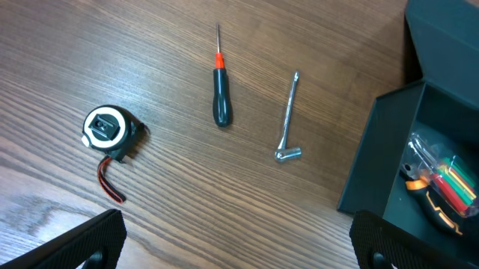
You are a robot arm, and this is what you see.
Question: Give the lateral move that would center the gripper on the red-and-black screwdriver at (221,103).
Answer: It comes to 2.2 cm left.

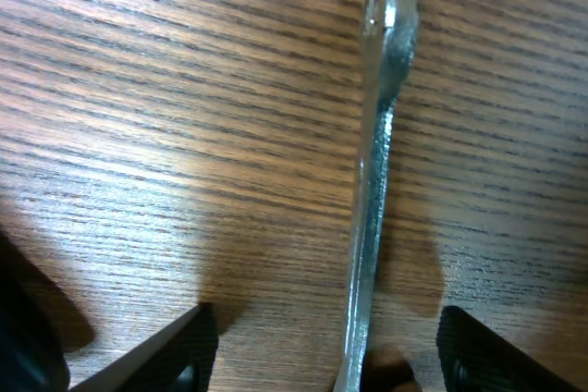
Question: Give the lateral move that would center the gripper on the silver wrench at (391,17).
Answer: It comes to 1.2 cm right.

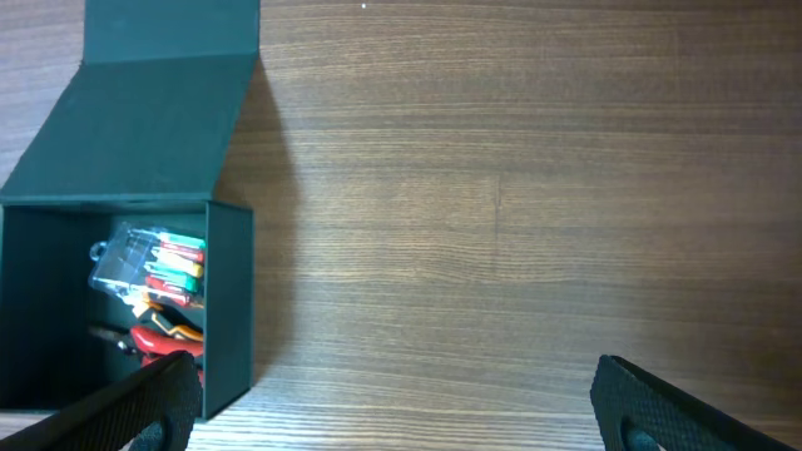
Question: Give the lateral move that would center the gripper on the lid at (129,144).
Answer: It comes to 24.7 cm left.

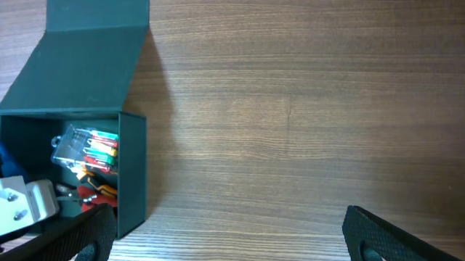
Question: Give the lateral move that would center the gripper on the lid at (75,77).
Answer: It comes to 24.7 cm left.

